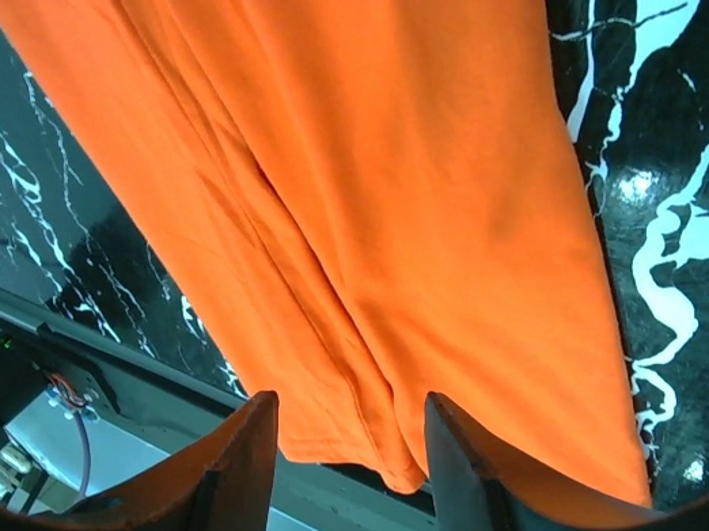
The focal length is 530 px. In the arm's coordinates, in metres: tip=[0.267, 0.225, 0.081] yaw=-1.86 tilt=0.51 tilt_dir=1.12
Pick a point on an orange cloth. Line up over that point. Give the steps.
Orange cloth: pixel (348, 175)
Going straight down, the gripper lands at: (443, 263)
Gap right in the picture ≈ -0.035 m
Gap up in the picture ≈ 0.028 m
Picture right, in the arm's axes = (cos(yaw), sin(yaw)) = (cos(-1.86), sin(-1.86)) = (-0.285, -0.958)
Picture up, in the arm's axes = (-sin(yaw), cos(yaw)) = (0.958, -0.285)
Move = gap right · picture right + gap up · picture up = -0.035 · (-0.285, -0.958) + 0.028 · (0.958, -0.285) = (0.037, 0.026) m
Goal = tip + move = (0.267, 0.225) + (0.037, 0.026) = (0.304, 0.251) m
Distance to move = √(0.037² + 0.026²) = 0.045 m
Lined up before moving (within 0.02 m)? 0.045 ≥ 0.02, so no
